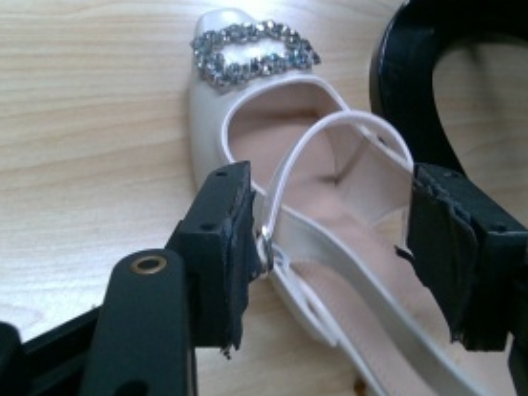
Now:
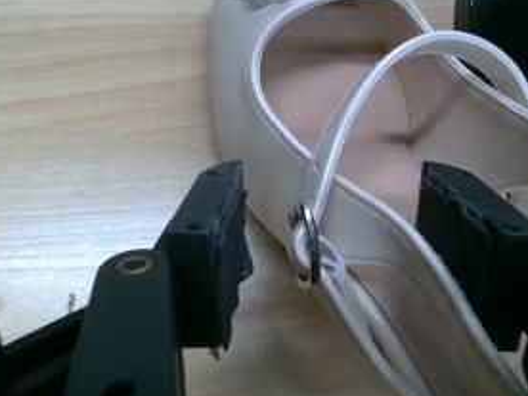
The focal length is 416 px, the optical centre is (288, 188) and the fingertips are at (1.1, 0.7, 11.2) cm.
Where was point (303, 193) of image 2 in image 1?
[260, 221]
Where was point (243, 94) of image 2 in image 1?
[216, 153]
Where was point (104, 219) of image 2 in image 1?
[114, 248]
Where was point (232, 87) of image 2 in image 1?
[207, 148]
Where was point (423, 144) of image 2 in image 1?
[346, 182]
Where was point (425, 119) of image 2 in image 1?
[346, 164]
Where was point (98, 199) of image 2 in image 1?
[109, 234]
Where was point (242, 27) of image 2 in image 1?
[212, 107]
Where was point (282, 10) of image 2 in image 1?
[240, 95]
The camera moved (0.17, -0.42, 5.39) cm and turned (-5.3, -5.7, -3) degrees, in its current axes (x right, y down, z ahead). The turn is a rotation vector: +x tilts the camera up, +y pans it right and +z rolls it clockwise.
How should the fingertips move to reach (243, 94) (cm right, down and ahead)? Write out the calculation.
Same point in image 1: (216, 153)
Lens distortion: small
Corrected for the turn = (216, 153) rotated by (5.3, 5.7, 3) degrees = (260, 112)
Parallax in y = 112 - 94 = 18 px
Pixels from centre = 112 - 188 = -76 px
Depth = (focal length · move down - pixels from centre · move ahead) / parallax = (416 · (-0.42) - (-76) · 5.39) / 18 = (-174.72 - (-409.64)) / 18 = 234.92 / 18 = 13.1 cm
Right of the camera = (x - centre x) · depth / focal length = (243 - 288) · 13.1 / 416 = -1.4 cm
Down from the camera = (y - centre y) · depth / focal length = (94 - 188) · 13.1 / 416 = -3.0 cm
Offset = (right, down, depth) - fingertips = (-1.4, -3.0, 13.1) - (1.1, 0.7, 11.2) = (-2.5, -3.7, 1.9) cm
Between the fingers? no
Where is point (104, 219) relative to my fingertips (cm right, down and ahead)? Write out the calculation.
Same point in image 1: (114, 248)
Lens distortion: small
Corrected for the turn = (114, 248) rotated by (5.3, 5.7, 3) degrees = (160, 200)
Parallax in x = 160 - 104 = 56 px
Pixels from centre = 160 - 288 = -128 px
Depth = (focal length · move right - pixels from centre · move ahead) / parallax = (416 · 0.17 - (-128) · 5.39) / 56 = (70.72 - (-689.92)) / 56 = 760.64 / 56 = 13.6 cm
Right of the camera = (x - centre x) · depth / focal length = (104 - 288) · 13.6 / 416 = -6.0 cm
Down from the camera = (y - centre y) · depth / focal length = (219 - 188) · 13.6 / 416 = 1.0 cm
Offset = (right, down, depth) - fingertips = (-6.0, 1.0, 13.6) - (1.1, 0.7, 11.2) = (-7.1, 0.3, 2.4) cm
Between the fingers? no
